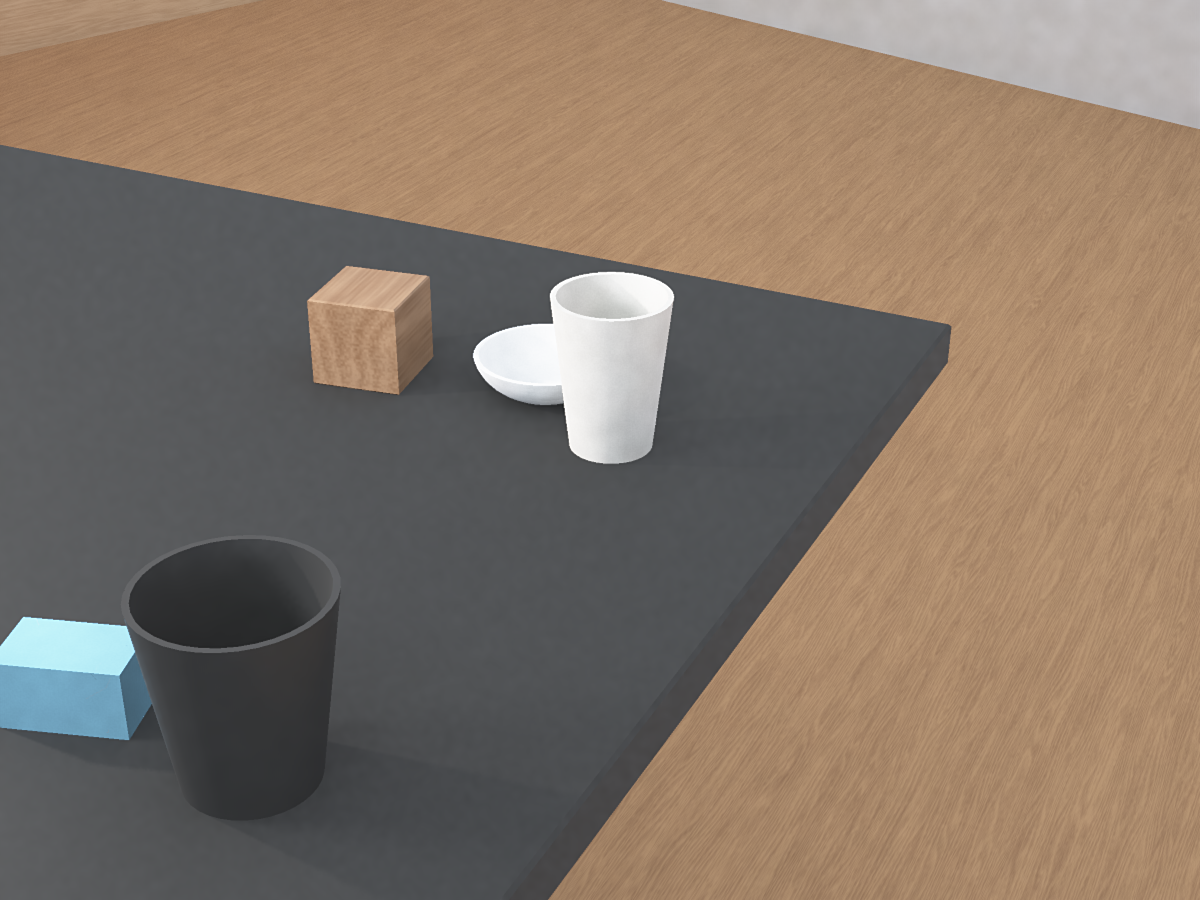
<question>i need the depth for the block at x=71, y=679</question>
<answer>roughly 74.2 cm</answer>
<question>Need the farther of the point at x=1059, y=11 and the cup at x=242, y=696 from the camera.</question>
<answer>the point at x=1059, y=11</answer>
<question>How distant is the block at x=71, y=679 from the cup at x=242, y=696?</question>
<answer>roughly 11.4 cm</answer>
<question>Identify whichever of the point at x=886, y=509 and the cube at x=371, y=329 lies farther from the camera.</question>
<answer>the point at x=886, y=509</answer>
